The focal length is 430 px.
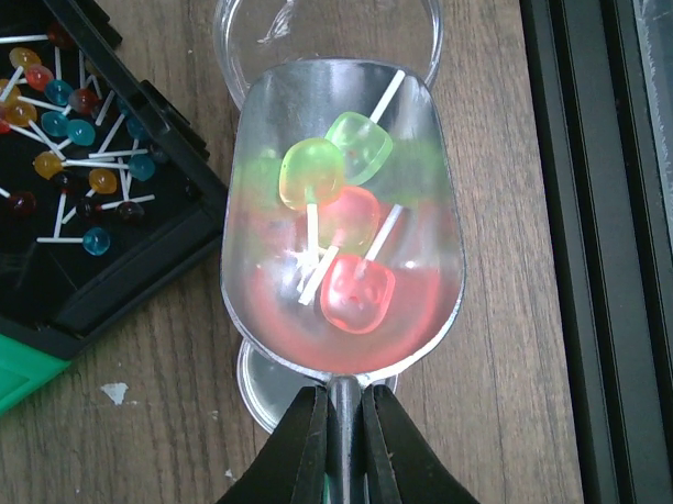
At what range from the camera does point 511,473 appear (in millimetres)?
235

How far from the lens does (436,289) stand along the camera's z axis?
0.100 meters

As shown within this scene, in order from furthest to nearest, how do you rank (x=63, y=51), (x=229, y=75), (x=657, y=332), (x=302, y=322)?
(x=63, y=51) > (x=657, y=332) > (x=229, y=75) > (x=302, y=322)

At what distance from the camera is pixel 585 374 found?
236 millimetres

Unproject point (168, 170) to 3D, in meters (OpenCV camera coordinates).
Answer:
(-0.097, -0.047, 0.249)

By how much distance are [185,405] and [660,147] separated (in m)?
0.308

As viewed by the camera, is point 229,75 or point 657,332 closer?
point 229,75

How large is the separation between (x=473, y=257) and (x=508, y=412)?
8.9 cm

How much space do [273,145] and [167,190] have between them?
0.487 feet

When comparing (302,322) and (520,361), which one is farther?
(520,361)

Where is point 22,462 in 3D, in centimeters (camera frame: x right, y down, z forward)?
(-18.2, 12.2, 24.9)

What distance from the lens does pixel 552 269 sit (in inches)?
9.50

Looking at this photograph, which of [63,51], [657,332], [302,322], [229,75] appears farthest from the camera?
[63,51]

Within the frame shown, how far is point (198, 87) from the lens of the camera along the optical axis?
0.847 feet

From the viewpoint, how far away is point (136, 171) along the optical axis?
243mm

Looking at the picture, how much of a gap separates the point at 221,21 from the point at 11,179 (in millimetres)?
175

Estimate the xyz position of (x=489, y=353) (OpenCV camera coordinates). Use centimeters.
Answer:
(8.6, 5.7, 24.0)

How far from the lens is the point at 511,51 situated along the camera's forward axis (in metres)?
0.250

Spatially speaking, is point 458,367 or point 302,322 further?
point 458,367

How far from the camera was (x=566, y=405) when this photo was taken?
0.774ft

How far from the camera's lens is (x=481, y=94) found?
0.819ft

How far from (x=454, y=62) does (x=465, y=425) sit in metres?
0.209
